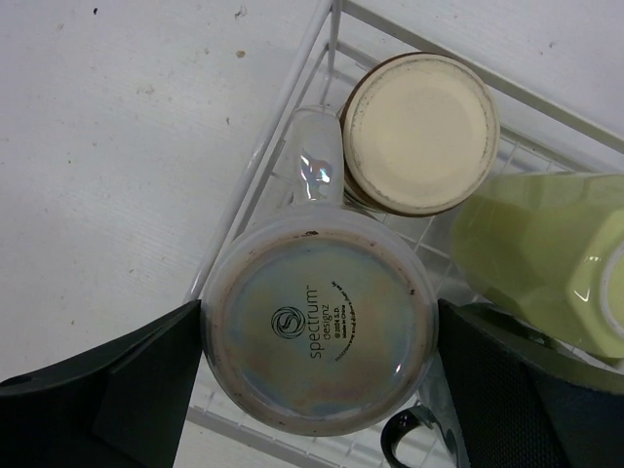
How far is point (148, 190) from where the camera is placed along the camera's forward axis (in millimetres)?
283

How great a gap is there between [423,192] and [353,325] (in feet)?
0.209

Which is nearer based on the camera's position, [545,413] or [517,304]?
[545,413]

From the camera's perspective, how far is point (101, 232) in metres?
0.289

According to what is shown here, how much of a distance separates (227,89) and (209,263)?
12.8 cm

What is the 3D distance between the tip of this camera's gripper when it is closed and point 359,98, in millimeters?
75

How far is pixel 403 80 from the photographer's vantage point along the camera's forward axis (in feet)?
0.489

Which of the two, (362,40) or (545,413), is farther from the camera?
(362,40)

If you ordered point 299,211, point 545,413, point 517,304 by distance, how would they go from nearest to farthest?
point 545,413 → point 299,211 → point 517,304

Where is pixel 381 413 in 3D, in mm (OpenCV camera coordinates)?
(22, 62, 135)

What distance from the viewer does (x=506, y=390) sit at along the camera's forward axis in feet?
0.286

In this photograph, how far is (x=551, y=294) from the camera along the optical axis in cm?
14.9

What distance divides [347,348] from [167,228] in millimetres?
206

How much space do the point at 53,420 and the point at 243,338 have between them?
0.225 ft

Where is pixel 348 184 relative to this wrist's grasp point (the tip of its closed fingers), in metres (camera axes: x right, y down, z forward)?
(0.014, -0.042, 0.018)

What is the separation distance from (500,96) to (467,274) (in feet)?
0.446

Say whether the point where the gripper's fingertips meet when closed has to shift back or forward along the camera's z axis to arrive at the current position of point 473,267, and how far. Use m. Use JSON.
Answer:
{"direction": "forward", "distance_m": 0.069}

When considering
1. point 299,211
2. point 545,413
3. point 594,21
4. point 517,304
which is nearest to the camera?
point 545,413

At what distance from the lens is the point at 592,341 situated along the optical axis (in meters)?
0.147

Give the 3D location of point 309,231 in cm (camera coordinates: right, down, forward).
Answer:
(-0.3, -0.3, 12.2)

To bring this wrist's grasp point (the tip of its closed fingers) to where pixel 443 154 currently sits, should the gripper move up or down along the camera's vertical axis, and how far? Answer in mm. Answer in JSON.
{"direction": "up", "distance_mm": 52}

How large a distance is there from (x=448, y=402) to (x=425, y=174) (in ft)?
0.391

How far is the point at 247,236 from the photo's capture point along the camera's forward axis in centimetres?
12.7

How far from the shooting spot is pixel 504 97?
0.894ft

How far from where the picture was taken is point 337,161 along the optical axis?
0.147 metres

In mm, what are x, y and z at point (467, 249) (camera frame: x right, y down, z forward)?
(85, 5, 221)
